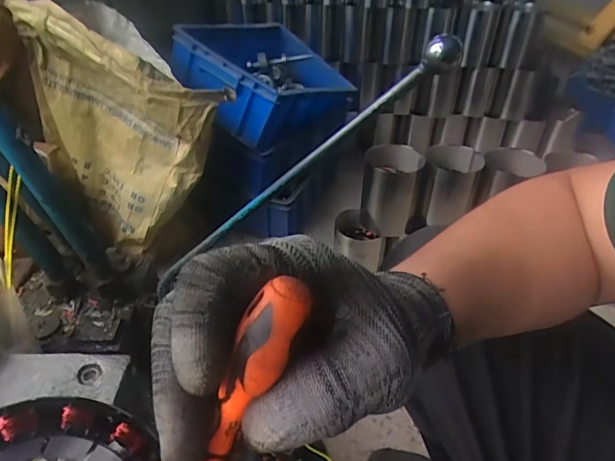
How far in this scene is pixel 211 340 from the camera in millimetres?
155

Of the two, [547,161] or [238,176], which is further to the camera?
[238,176]

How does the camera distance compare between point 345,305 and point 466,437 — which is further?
point 466,437

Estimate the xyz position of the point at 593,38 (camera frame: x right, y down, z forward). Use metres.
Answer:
(1.427, -0.960, 2.279)

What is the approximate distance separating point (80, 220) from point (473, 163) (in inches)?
33.70

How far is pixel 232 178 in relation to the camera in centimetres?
111.8

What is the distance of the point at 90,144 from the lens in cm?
95.5

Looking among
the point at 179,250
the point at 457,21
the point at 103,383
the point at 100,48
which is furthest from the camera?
the point at 457,21

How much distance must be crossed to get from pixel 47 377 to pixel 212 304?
1.033ft

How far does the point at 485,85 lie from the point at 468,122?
145 mm

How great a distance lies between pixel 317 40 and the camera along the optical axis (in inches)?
57.35

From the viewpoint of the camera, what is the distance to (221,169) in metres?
1.090

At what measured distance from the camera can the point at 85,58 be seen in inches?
31.94

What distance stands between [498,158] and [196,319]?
969mm

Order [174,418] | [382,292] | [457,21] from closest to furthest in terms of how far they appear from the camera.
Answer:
[174,418] → [382,292] → [457,21]

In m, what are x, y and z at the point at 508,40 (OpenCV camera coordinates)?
(0.656, -0.622, 1.495)

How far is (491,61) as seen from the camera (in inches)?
62.31

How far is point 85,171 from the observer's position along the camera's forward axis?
3.237ft

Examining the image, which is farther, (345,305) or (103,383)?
(103,383)

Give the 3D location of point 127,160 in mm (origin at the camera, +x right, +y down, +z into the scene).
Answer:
(-376, -147, 954)

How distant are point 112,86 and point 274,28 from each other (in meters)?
0.617

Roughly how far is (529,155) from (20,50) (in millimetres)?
1071

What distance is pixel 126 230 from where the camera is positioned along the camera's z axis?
3.336 ft
